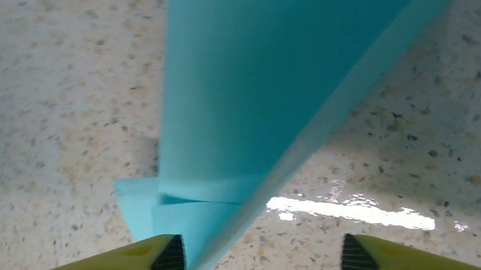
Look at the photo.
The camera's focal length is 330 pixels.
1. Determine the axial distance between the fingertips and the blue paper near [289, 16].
~3.6cm
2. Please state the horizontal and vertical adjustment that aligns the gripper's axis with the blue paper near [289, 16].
right by 0.8cm; up by 5.9cm
